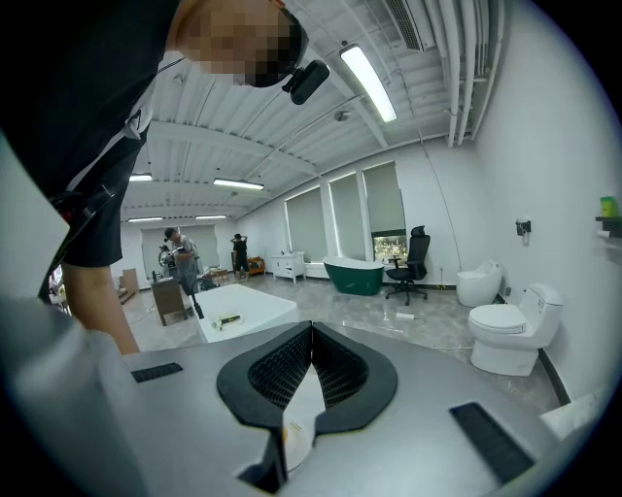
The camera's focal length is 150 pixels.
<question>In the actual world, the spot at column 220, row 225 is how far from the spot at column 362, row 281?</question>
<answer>5.31 metres</answer>
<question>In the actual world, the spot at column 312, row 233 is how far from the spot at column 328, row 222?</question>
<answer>0.58 metres</answer>
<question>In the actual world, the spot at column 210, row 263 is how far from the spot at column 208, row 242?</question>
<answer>0.83 metres</answer>
